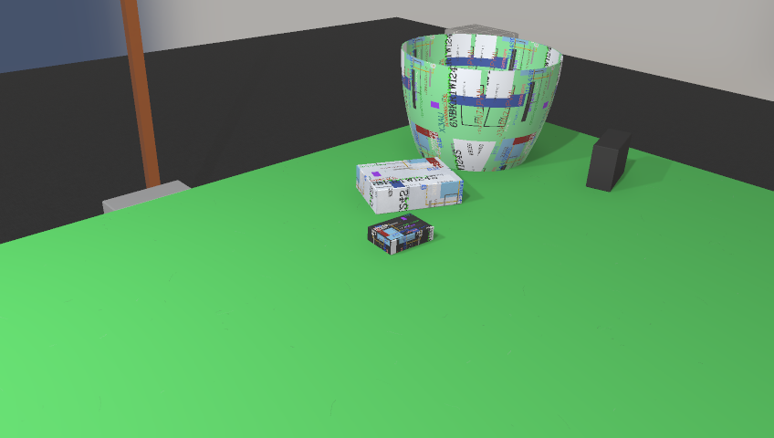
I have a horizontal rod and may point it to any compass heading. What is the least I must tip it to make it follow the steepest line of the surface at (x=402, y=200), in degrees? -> 90°
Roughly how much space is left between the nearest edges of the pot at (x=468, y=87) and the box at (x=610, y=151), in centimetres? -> 7.8 cm
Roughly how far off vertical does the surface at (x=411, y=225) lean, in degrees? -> 90°
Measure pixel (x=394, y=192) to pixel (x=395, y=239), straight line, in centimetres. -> 9.8 cm
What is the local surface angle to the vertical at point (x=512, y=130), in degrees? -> 13°
